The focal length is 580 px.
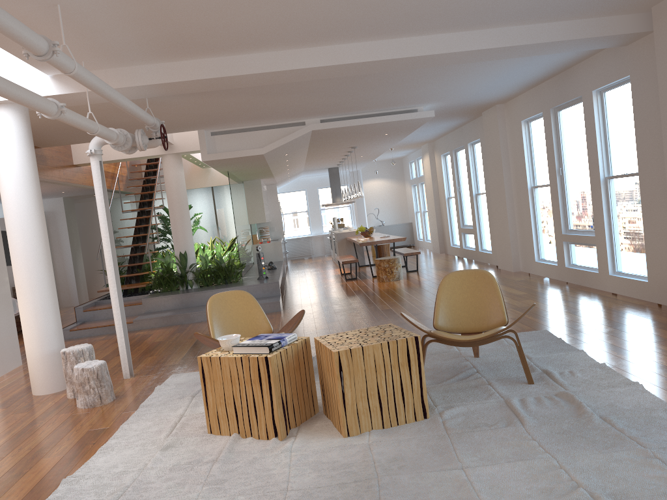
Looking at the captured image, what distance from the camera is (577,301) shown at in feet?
21.3

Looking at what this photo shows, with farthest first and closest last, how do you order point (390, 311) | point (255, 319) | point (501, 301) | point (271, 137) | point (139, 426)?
point (271, 137)
point (390, 311)
point (255, 319)
point (501, 301)
point (139, 426)

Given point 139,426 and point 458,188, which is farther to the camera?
point 458,188

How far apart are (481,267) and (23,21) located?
837 centimetres

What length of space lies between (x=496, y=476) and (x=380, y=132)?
7.40 metres

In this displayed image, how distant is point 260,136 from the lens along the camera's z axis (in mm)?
8382

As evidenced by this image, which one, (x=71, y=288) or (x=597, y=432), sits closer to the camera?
(x=597, y=432)

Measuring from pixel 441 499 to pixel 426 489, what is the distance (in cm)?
12

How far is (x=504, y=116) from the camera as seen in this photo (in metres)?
9.24

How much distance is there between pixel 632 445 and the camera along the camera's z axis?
9.22 feet

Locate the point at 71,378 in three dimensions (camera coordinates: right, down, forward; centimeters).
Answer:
(-225, 111, 498)

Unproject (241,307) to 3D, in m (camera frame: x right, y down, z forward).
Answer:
(-0.81, 0.51, 5.10)

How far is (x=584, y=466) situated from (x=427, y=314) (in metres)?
4.11

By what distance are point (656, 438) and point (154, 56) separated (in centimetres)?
448

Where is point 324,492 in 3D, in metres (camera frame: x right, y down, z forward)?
(-0.04, 1.15, 2.73)

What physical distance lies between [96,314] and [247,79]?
200 inches

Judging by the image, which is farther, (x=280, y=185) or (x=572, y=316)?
(x=280, y=185)

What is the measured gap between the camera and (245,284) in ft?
29.8

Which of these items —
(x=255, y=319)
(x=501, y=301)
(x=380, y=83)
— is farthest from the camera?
(x=380, y=83)

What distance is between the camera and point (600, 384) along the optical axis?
147 inches

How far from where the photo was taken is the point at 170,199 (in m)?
9.35

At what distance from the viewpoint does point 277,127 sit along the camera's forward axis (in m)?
8.43

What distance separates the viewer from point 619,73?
6020 mm
